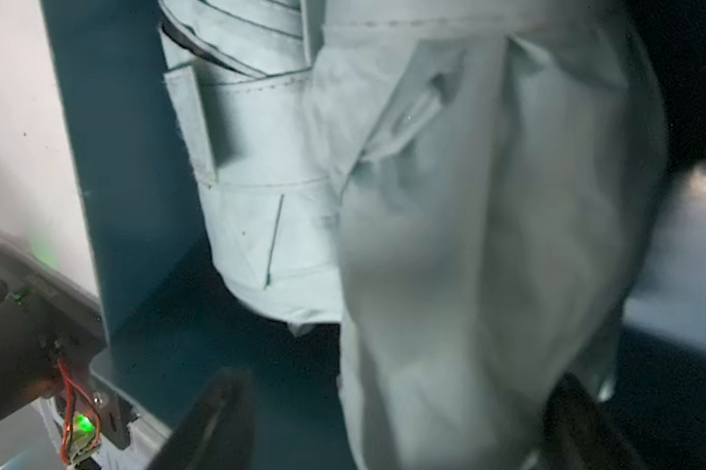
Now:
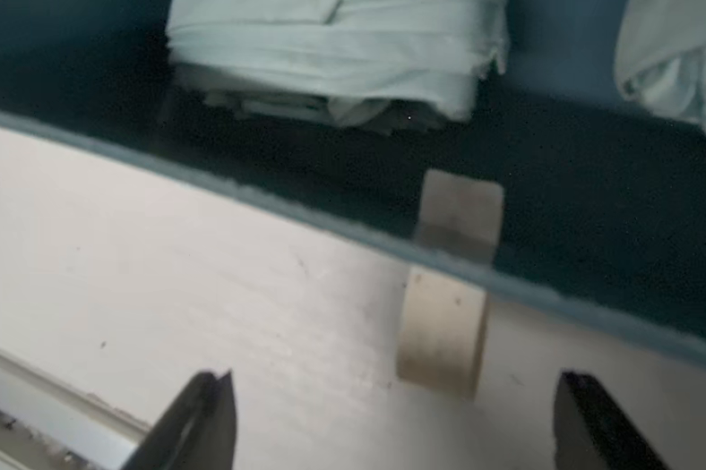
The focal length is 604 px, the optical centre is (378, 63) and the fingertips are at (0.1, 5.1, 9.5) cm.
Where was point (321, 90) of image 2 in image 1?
[283, 319]
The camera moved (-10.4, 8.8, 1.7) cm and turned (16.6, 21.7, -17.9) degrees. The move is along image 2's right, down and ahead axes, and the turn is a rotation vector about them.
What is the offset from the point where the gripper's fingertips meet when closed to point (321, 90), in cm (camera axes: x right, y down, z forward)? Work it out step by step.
Match in image 1: (283, 319)
Lens distortion: small
With the camera's turn undone = (283, 319) rotated by (-16.6, -21.7, 17.9) degrees = (-178, 537)
Disparity in x = -178 - 321 = -499 px
Pixels from centre = -178 - 378 = -556 px
Depth = (focal length * move right - pixels from centre * move ahead) / disparity = (604 * (-10.4) - (-556) * 1.7) / (-499) = (-6281.6 - (-945.2)) / (-499) = -5336.4 / (-499) = 10.7 cm
Right of the camera = (x - centre x) * depth / focal length = (321 - 378) * 10.7 / 604 = -1.0 cm
Down from the camera = (y - centre y) * depth / focal length = (90 - 63) * 10.7 / 604 = 0.5 cm
Offset = (right, down, depth) - fingertips = (-1.0, 0.5, 10.7) - (0.1, 5.1, 9.5) = (-1.1, -4.6, 1.2) cm
Between the fingers? no
